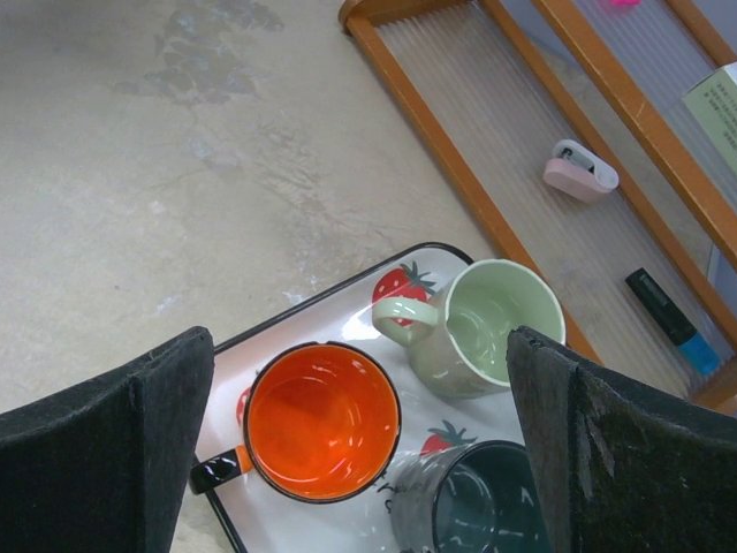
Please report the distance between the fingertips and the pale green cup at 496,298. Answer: 24.2 cm away.
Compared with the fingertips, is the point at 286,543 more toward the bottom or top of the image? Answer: The point at 286,543 is closer to the bottom edge than the fingertips.
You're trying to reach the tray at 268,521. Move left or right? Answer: Should be left.
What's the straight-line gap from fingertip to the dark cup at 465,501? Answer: approx 26.6 cm
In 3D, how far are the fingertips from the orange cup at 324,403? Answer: The fingertips are 21.6 cm from the orange cup at 324,403.
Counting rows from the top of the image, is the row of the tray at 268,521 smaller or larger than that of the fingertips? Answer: The row number is larger for the tray at 268,521.
